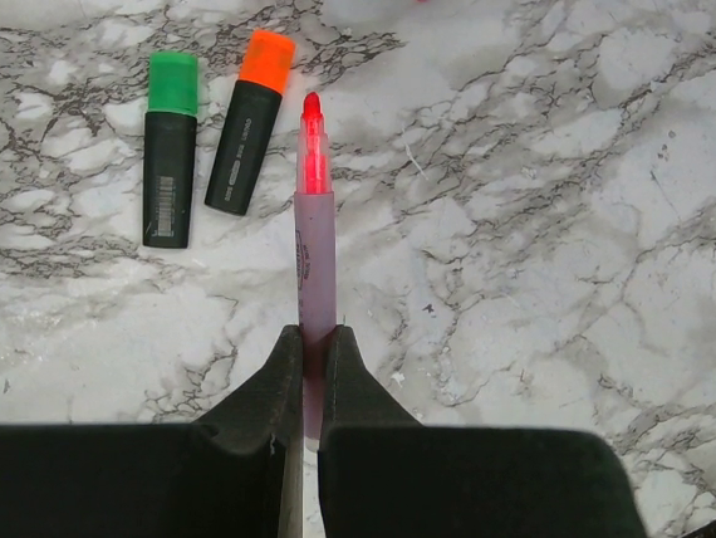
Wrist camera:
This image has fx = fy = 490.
In this image, the depth of the slim pale pink pen at (317, 238) is roughly 13 centimetres.
From the viewpoint of this photo, the spot at pixel (583, 321) is 34 centimetres away.
The spot at pixel (525, 53) and the slim pale pink pen at (317, 238) are 28 centimetres apart.
